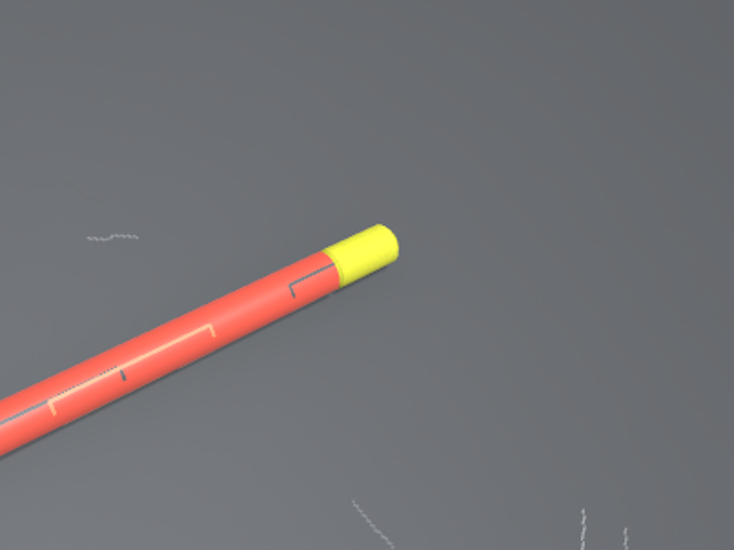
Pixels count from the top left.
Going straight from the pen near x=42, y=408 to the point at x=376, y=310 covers 0.063 meters.
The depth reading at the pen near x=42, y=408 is 0.144 meters.
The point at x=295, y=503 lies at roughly 0.161 meters from the camera.
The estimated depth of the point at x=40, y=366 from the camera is 0.154 meters.
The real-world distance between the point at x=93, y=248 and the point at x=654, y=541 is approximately 0.113 meters.
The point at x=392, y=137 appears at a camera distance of 0.199 meters.
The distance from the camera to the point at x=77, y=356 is 0.157 meters.
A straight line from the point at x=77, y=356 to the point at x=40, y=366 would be 0.006 meters long.
